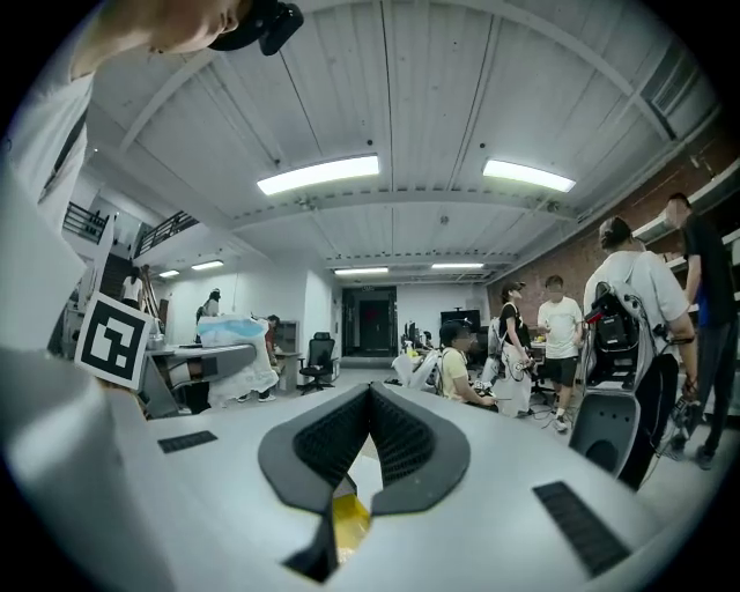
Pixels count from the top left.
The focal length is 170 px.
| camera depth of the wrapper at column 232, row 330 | 0.18 m |
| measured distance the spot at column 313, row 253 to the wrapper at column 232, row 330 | 3.81 m |
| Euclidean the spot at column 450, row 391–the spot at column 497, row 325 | 1.10 m |
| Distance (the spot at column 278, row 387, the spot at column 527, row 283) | 5.59 m |
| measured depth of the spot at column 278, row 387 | 2.64 m |
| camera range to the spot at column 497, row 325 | 1.72 m |
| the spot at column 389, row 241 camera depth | 3.35 m |
